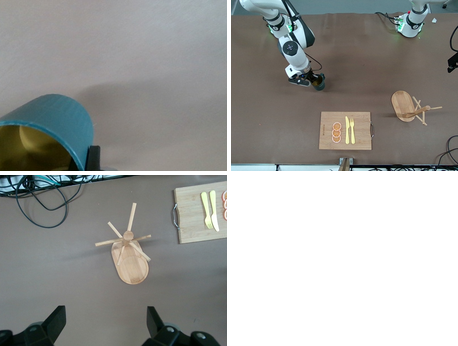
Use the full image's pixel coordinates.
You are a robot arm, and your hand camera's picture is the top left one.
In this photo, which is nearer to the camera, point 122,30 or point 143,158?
point 122,30

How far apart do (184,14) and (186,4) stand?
12 millimetres

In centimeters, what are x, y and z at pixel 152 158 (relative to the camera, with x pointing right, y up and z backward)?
(5.0, -9.2, -28.3)

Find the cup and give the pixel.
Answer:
[21, 150]

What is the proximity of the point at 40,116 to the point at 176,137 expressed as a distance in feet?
0.65

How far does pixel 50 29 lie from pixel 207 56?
0.639 ft

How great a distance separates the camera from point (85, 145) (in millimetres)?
147

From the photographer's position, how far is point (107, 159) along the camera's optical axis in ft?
0.93

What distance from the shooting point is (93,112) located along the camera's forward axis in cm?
27.5

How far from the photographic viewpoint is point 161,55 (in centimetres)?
26.7

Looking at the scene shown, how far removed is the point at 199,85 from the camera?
0.27 meters

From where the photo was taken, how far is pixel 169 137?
0.918 ft

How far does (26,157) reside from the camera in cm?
19.5

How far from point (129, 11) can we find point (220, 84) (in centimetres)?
14.2

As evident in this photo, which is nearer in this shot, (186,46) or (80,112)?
(80,112)

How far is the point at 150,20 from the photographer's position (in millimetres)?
262

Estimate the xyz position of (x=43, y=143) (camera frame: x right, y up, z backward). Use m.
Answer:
(-0.067, -0.055, -0.205)

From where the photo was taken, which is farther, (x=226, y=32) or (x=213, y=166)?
(x=213, y=166)
